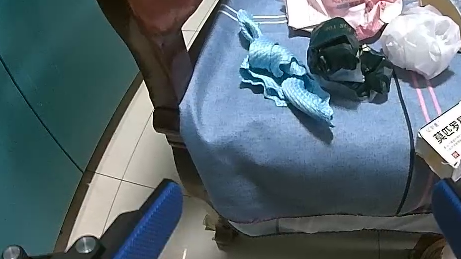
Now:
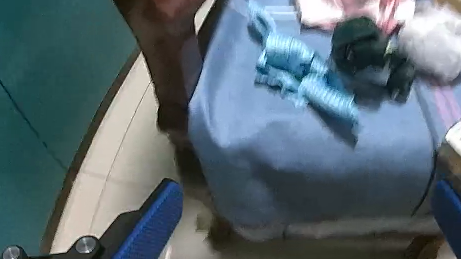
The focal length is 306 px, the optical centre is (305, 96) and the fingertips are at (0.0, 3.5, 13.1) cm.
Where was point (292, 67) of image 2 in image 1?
[273, 71]
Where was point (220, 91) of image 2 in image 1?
[208, 94]
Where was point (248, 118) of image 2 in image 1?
[232, 118]
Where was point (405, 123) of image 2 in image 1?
[383, 121]
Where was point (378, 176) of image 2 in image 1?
[356, 172]
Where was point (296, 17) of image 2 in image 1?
[285, 23]
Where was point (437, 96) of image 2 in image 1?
[420, 94]
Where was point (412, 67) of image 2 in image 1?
[389, 67]
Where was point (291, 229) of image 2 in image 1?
[281, 225]
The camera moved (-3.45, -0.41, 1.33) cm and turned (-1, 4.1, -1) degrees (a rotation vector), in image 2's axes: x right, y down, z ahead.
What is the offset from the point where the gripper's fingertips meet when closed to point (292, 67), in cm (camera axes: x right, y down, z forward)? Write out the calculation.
Match in image 1: (273, 71)
Lens distortion: small
Without the rotation = (273, 71) rotated by (1, -4.1, 1) degrees = (251, 65)
Shift in x = 251 - 292 = -41 px
Pixels from centre = 251 - 305 = -54 px
Depth = (focal length · move right - pixels from centre · move ahead) / shift = (306 · (-3.45) - (-54) · 1.33) / (-41) = (-1055.7 - (-71.82)) / (-41) = -983.88 / (-41) = 24.0 cm
Right of the camera = (x - centre x) · depth / focal length = (292 - 305) · 24.0 / 306 = -1.0 cm
Down from the camera = (y - centre y) · depth / focal length = (67 - 96) · 24.0 / 306 = -2.3 cm
Offset = (right, down, depth) - fingertips = (-1.0, -2.3, 24.0) - (0.0, 3.5, 13.1) = (-1.0, -5.8, 10.9) cm
Would closing now pinch that exact spot? no
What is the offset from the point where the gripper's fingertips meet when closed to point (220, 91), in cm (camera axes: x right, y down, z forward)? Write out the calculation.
Match in image 1: (208, 94)
Lens distortion: small
Without the rotation = (208, 94) rotated by (1, -4.1, 1) degrees = (183, 87)
Shift in x = 183 - 220 = -37 px
Pixels from centre = 183 - 305 = -122 px
Depth = (focal length · move right - pixels from centre · move ahead) / shift = (306 · (-3.45) - (-122) · 1.33) / (-37) = (-1055.7 - (-162.26)) / (-37) = -893.44 / (-37) = 24.1 cm
Right of the camera ≈ -6.9 cm
Down from the camera ≈ -0.4 cm
Offset = (right, down, depth) - fingertips = (-6.9, -0.4, 24.1) - (0.0, 3.5, 13.1) = (-6.9, -3.9, 11.0) cm
Would closing now pinch that exact spot? no
